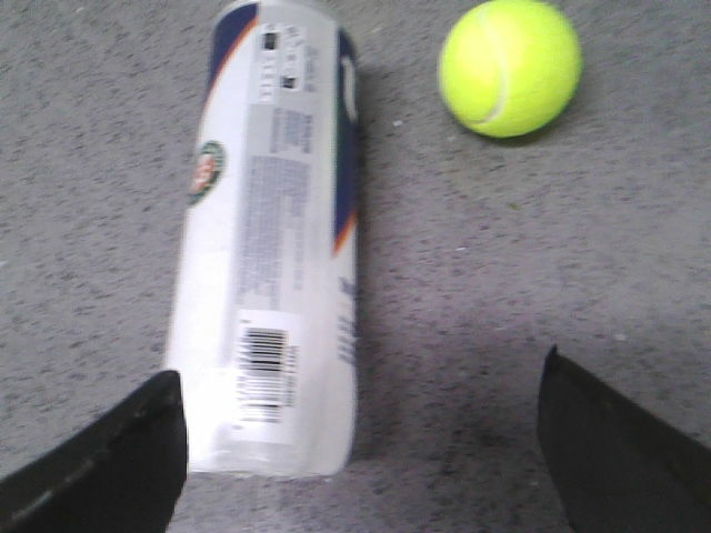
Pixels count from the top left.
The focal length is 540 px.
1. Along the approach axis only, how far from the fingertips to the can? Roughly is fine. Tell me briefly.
85mm forward.
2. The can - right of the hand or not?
No.
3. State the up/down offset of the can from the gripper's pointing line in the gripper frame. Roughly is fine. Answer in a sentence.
Go 6mm up.
